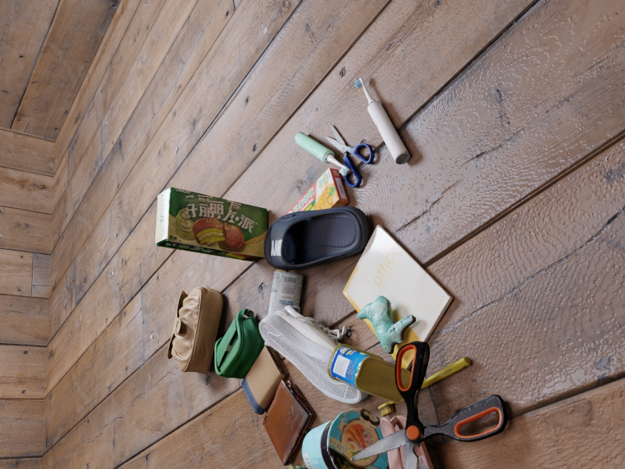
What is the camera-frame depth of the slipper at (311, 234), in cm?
109.4
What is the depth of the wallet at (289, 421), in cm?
112.2
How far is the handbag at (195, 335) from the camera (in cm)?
143.7
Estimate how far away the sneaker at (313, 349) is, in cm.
104.0
